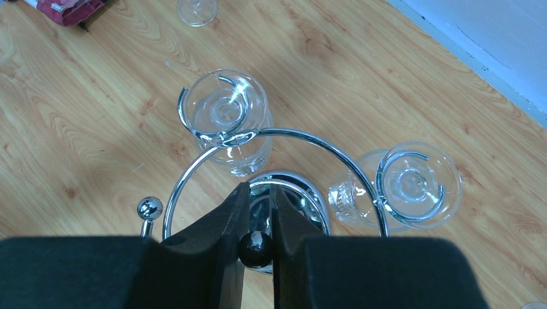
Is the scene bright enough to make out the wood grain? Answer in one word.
Yes

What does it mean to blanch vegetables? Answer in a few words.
Boil briefly, then chill quickly

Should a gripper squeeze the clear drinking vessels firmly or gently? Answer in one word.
Gently

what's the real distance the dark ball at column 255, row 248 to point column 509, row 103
0.529 m

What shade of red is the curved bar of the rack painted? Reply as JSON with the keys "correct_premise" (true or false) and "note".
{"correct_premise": false, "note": "The curved bar isn't red; it is shiny silver metal."}

